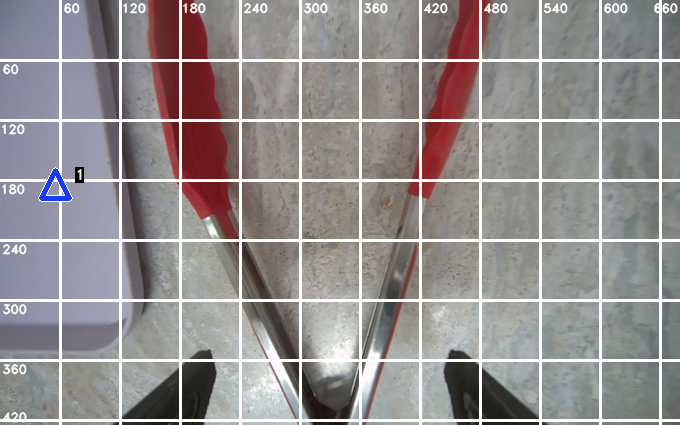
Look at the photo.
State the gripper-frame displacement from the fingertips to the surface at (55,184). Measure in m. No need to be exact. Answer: left 0.16, then up 0.05, then forward 0.07
